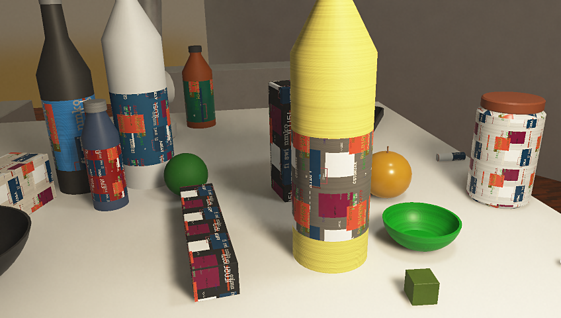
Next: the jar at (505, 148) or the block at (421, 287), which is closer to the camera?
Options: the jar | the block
the block
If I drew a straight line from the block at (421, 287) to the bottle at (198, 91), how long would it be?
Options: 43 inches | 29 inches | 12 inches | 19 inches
29 inches
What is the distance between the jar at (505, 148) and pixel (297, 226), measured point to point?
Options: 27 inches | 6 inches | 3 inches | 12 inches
12 inches
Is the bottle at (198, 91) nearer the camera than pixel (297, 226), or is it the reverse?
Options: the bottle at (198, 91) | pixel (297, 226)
pixel (297, 226)
